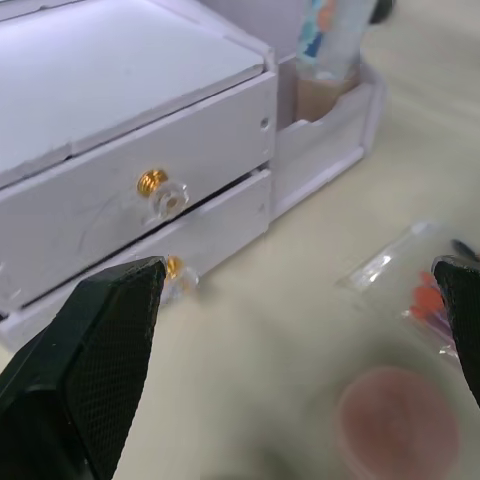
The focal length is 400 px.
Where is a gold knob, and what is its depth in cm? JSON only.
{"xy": [151, 179], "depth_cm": 17.4}
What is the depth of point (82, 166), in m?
0.150
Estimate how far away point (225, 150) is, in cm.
19.9
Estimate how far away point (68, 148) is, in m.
0.147
